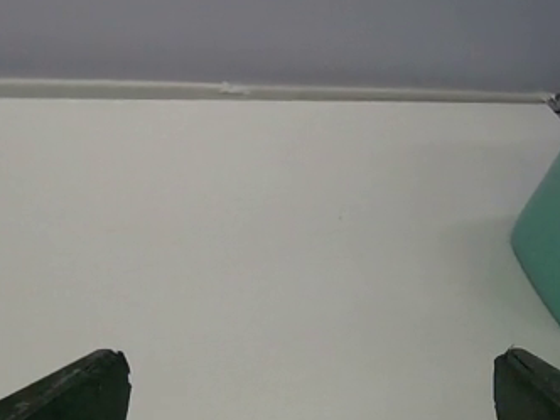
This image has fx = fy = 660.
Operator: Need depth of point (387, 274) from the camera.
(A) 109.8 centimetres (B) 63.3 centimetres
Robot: B
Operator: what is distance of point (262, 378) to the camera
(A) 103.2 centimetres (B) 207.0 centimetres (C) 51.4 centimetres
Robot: C
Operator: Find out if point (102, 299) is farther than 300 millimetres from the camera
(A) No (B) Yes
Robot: B
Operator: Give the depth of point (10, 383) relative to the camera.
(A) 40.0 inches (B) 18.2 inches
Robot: B
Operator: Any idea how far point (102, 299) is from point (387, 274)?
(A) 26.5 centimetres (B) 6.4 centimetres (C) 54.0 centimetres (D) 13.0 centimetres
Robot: A
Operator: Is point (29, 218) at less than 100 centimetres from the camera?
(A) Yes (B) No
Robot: A
